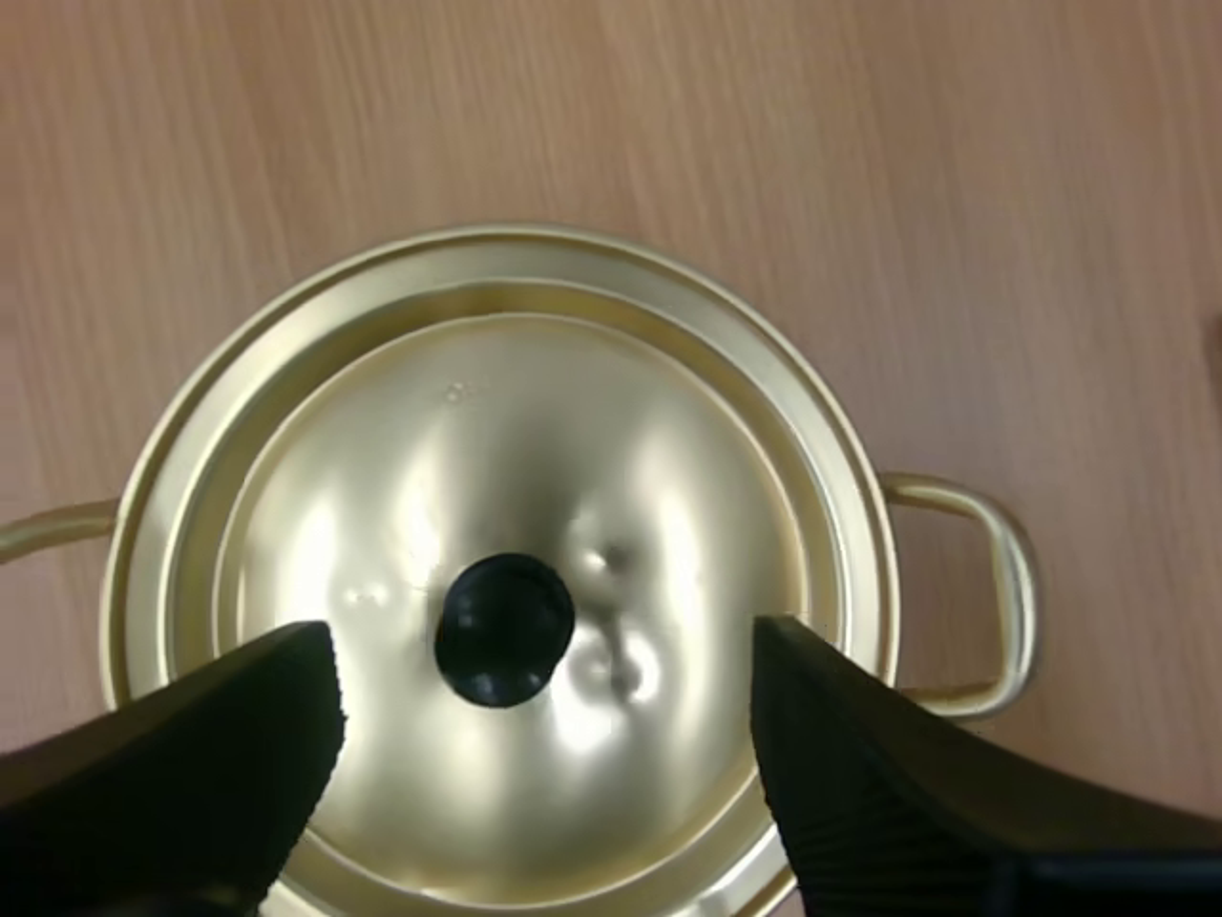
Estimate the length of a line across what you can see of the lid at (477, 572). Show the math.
Physical size ≈ 16.8 cm
Edge pixels: (111, 572), (892, 572)
Size in the image = 892 − 111 = 781 px
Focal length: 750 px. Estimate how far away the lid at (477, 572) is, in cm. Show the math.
Distance = focal length × physical size ÷ size in the image = 750 × 16.8 ÷ 781 = 16.1 cm
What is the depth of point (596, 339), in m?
0.176
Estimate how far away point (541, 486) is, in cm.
17.0
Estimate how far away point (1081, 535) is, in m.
0.248
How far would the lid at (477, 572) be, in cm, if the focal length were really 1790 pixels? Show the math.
Distance = focal length × physical size ÷ size in the image = 1790 × 16.8 ÷ 781 = 38.5 cm
